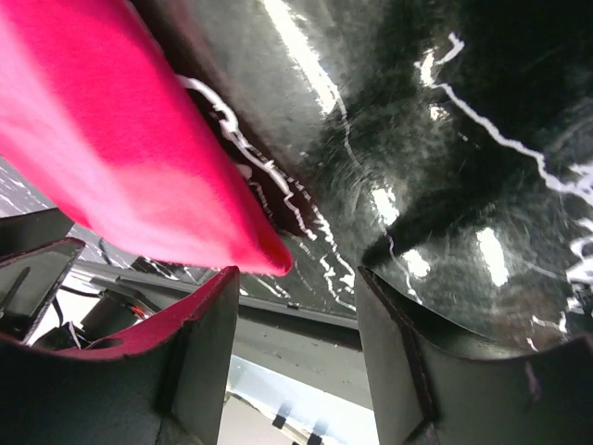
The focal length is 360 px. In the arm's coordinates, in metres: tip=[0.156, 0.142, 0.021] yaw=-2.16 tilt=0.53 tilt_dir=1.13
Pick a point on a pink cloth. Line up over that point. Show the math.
Pink cloth: pixel (102, 127)
Going straight down, the gripper lands at: (314, 246)
Error right in the image ≈ -0.077 m
Error up in the image ≈ 0.048 m
Image right, in the arm's axes = (cos(yaw), sin(yaw)) = (cos(-2.16), sin(-2.16)) = (-0.556, -0.831)
Image up, in the arm's axes = (-sin(yaw), cos(yaw)) = (0.831, -0.556)
Move = error right * image right + error up * image up = -0.077 * (-0.556, -0.831) + 0.048 * (0.831, -0.556) = (0.083, 0.037) m
New position = tip + move = (0.156, 0.142) + (0.083, 0.037) = (0.239, 0.179) m
Length of the move = sqrt(0.083^2 + 0.037^2) = 0.091 m
Already lined up (within 0.02 m)? 0.091 >= 0.02, so no
